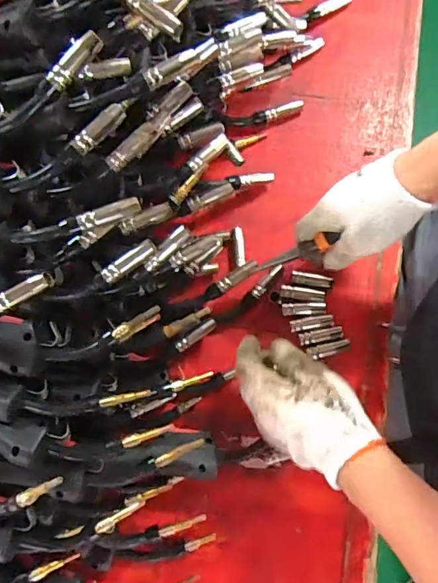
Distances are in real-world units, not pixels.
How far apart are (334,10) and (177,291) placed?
17.72 inches

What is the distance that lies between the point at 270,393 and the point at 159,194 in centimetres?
24.6

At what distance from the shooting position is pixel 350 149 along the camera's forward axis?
0.620 metres

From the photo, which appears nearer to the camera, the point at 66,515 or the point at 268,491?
the point at 66,515

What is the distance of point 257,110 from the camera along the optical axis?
2.013 feet

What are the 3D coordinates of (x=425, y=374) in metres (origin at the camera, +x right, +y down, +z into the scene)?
(0.196, 0.079, 0.440)

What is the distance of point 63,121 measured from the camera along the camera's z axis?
0.408 meters

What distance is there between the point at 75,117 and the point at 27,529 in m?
0.386

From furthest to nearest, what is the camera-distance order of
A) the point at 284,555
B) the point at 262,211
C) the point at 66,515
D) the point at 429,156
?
the point at 262,211 → the point at 284,555 → the point at 66,515 → the point at 429,156

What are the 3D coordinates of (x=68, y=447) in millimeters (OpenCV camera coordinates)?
(-147, 152, 451)

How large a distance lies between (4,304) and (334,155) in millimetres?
451

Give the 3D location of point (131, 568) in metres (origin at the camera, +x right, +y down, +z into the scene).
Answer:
(-0.101, 0.321, 0.536)

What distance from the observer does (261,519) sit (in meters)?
0.524

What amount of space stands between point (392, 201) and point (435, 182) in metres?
0.037

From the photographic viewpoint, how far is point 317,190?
608mm

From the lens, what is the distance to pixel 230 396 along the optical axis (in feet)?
1.829

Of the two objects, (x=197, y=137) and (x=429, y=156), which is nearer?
(x=429, y=156)

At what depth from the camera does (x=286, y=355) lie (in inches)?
17.66

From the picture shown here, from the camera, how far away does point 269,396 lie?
415mm

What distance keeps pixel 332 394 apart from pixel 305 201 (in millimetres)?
291

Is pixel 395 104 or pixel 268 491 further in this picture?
pixel 395 104

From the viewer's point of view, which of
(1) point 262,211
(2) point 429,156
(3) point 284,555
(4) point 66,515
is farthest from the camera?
(1) point 262,211

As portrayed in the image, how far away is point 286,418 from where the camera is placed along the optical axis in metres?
0.402
